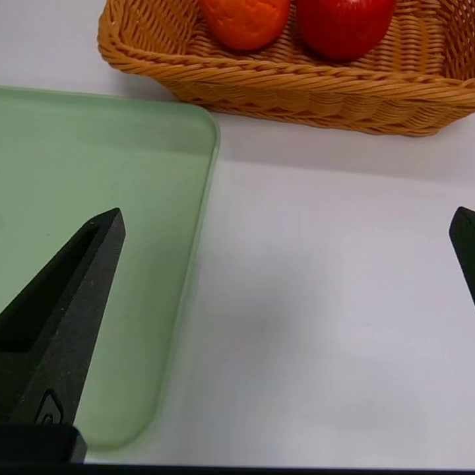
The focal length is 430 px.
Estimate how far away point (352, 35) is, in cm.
32.6
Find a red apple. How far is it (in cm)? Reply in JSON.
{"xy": [343, 25], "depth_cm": 31.9}
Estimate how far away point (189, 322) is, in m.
0.30
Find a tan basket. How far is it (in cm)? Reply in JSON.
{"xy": [458, 61], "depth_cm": 34.1}
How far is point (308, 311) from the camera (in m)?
0.30
